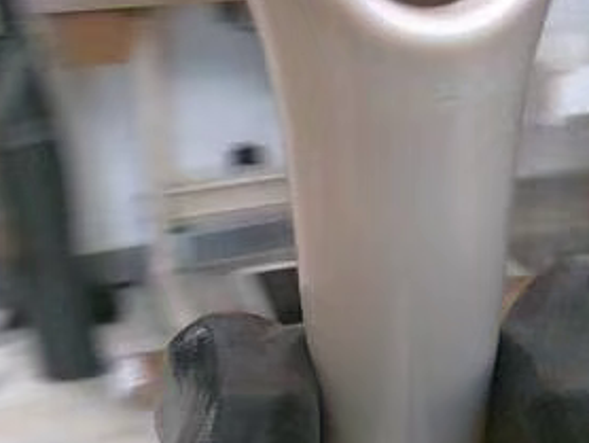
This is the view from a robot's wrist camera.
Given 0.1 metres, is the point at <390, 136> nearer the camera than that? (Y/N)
Y
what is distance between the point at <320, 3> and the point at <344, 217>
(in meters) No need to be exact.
0.02
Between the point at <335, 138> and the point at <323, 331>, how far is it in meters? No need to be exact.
0.02
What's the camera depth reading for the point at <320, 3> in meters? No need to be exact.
0.07
